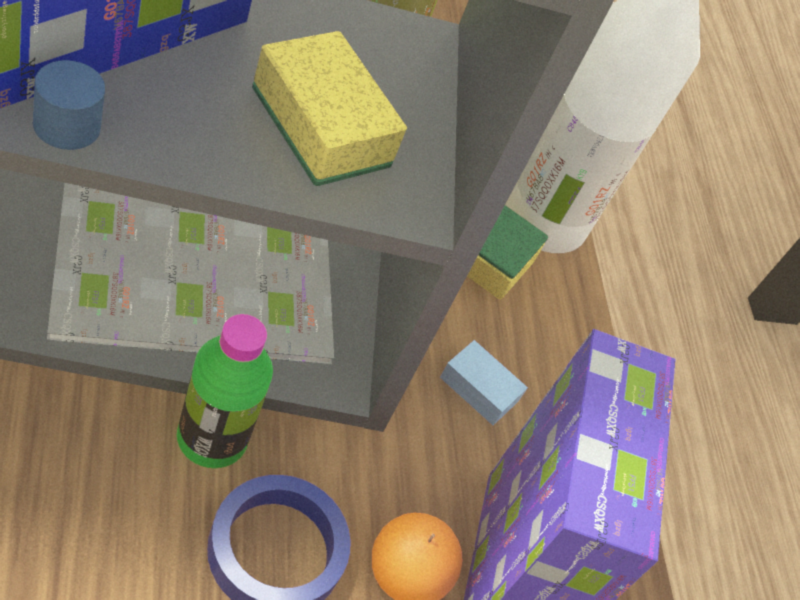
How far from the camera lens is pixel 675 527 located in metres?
2.107

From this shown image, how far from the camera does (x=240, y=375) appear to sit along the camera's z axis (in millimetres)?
799

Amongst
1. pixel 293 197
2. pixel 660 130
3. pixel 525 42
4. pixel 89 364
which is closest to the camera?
pixel 525 42

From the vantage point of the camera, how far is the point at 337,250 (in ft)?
3.347

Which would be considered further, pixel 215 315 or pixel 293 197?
pixel 215 315

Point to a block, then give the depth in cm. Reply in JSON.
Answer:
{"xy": [483, 382], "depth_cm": 97.3}

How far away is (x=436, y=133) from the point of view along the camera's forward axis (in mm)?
823

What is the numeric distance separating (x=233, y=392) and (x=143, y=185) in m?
0.161

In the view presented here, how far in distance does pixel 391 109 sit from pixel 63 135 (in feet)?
0.678

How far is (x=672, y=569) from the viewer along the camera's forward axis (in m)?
2.054

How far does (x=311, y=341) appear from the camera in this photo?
94.4 cm

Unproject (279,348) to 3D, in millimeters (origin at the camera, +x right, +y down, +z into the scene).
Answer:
(-95, 38, 932)

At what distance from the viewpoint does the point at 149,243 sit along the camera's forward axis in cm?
95.7

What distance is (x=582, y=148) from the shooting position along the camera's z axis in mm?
1009

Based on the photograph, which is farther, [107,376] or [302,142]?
[107,376]

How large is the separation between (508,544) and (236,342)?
0.230 meters

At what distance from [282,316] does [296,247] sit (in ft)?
0.243

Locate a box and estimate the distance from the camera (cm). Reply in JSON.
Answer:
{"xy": [580, 482], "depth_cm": 71.0}

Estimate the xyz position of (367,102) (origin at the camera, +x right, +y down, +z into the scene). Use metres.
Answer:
(-0.021, -0.128, 0.764)
